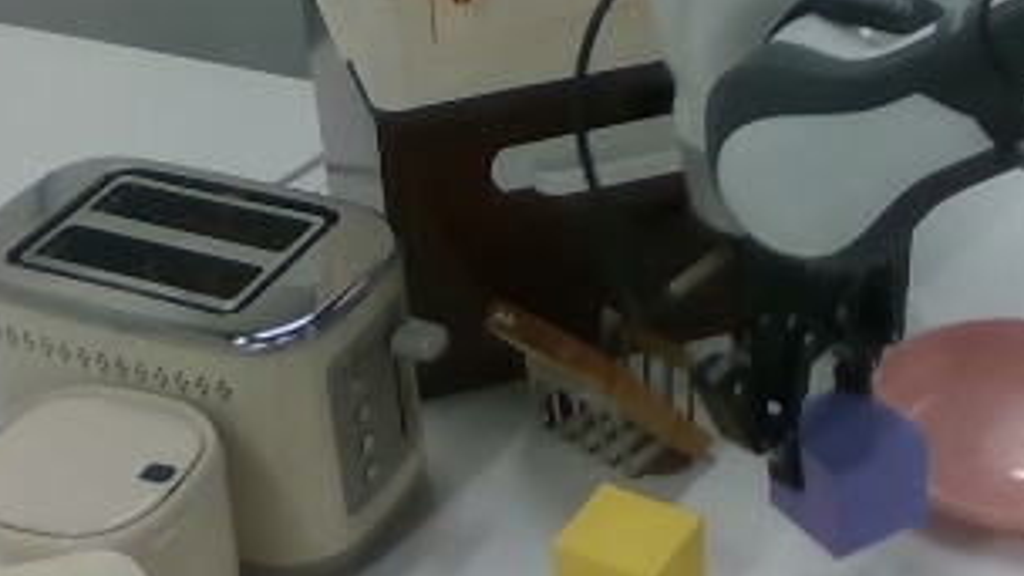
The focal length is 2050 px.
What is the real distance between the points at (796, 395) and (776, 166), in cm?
26.1
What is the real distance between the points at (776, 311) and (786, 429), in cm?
8.1
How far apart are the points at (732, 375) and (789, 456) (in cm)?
7.9
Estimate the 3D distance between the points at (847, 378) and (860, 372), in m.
0.011
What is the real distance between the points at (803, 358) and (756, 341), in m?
0.029
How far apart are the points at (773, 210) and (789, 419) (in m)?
0.259
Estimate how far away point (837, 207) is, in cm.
80.8
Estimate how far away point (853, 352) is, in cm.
107.0
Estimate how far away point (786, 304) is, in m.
1.003
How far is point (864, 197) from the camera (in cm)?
80.2
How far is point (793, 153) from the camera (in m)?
0.805
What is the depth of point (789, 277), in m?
0.992
